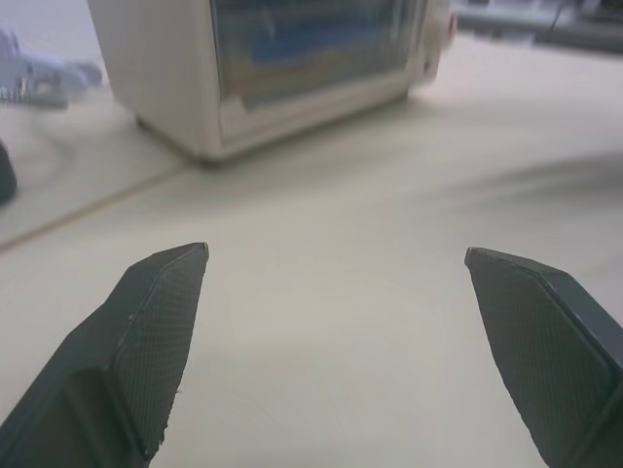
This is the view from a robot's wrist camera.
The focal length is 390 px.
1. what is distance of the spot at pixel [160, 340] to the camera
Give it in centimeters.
7.0 cm
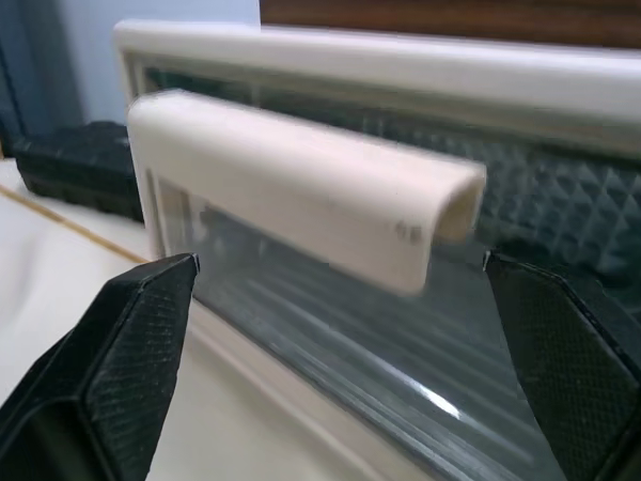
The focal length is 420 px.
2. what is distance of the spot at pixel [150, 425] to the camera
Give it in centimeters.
7.1 cm
